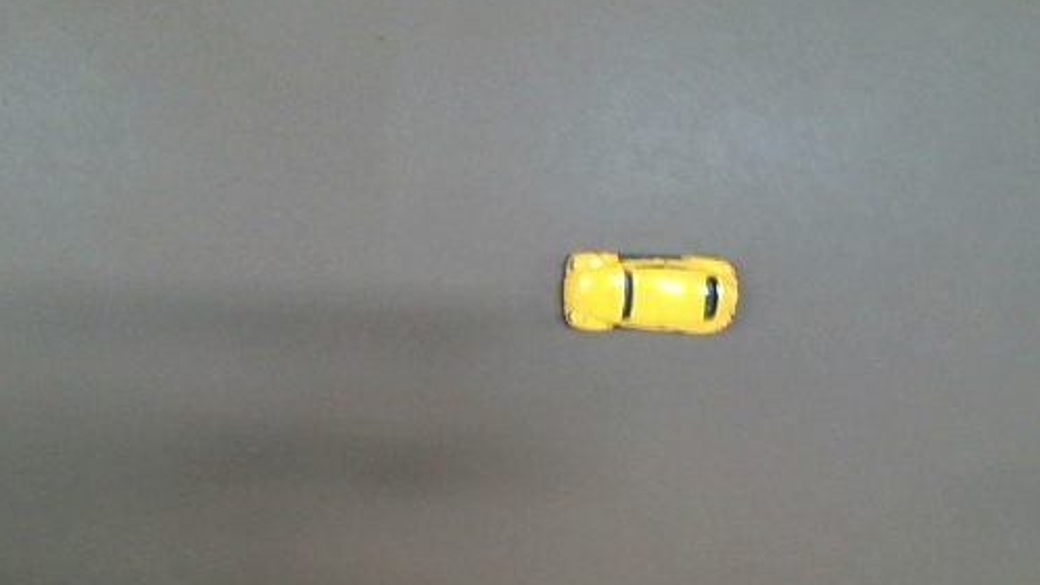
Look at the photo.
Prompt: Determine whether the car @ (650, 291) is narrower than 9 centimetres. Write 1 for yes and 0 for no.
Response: 1

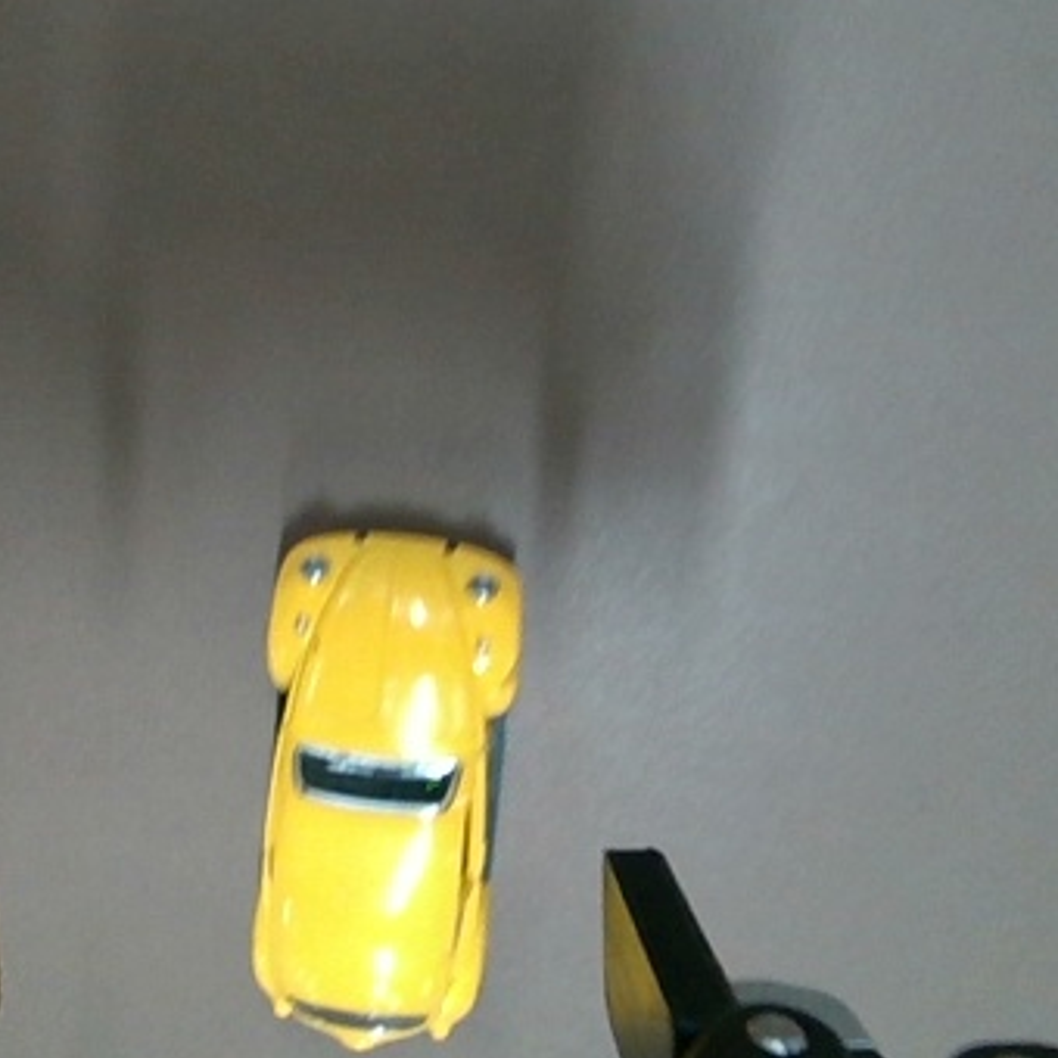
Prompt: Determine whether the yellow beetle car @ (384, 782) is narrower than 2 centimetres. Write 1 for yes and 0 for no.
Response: 0

